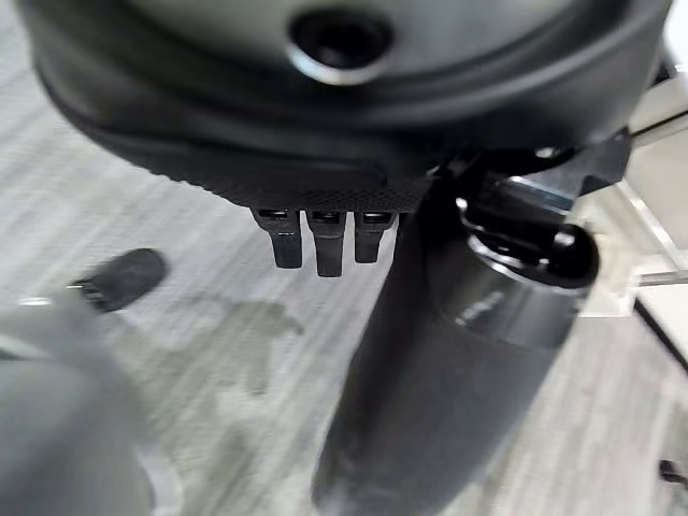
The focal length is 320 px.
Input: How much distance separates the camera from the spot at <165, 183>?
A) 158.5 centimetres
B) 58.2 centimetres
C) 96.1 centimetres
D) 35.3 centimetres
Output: B
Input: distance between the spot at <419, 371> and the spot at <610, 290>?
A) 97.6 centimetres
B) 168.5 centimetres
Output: A
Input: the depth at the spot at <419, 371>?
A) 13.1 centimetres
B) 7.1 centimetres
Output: B
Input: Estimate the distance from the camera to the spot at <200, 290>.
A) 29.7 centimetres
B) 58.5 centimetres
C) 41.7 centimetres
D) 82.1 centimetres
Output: B
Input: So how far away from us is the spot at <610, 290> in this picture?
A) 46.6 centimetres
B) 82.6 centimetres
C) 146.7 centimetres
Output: B
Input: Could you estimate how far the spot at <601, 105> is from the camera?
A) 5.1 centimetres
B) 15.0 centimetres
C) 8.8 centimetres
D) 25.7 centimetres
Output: A
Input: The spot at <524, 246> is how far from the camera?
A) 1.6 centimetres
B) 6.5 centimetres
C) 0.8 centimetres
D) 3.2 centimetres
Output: B
